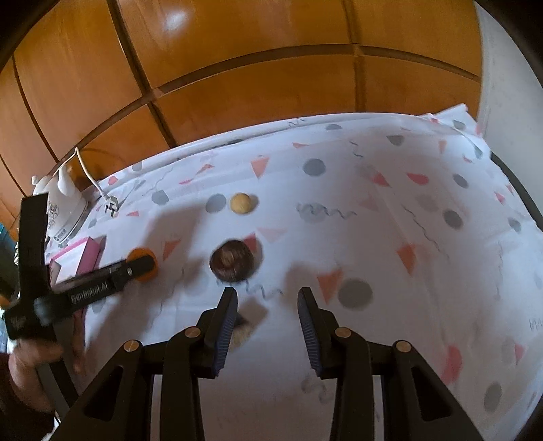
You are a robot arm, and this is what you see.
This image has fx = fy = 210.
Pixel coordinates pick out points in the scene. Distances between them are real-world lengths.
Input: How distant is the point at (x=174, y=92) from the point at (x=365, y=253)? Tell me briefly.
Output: Around 40.2 cm.
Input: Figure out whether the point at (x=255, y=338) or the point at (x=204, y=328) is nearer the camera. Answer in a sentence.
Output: It looks like the point at (x=204, y=328) is nearer.
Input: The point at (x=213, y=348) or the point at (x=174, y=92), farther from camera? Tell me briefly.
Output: The point at (x=174, y=92), I'd say.
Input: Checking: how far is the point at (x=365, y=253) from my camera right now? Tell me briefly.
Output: 18.5 cm from the camera.
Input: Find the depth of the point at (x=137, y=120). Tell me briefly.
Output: Roughly 32.0 cm from the viewpoint.
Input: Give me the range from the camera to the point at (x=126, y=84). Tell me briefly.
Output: 25.0 cm, roughly.
